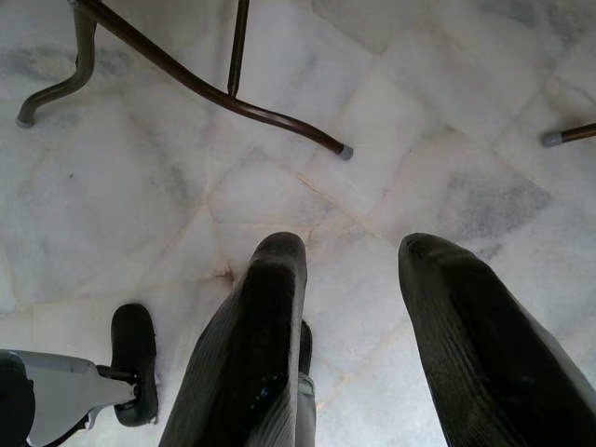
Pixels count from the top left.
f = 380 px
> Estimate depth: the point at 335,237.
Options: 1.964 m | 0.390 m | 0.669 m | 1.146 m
0.669 m
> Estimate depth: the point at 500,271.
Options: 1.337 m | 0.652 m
0.652 m
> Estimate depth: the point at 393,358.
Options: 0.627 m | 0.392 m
0.627 m
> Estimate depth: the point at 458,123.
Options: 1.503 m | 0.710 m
0.710 m
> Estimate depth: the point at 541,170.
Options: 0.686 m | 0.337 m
0.686 m
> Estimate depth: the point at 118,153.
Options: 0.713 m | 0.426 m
0.713 m
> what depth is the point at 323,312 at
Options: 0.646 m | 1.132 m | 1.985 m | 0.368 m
0.646 m
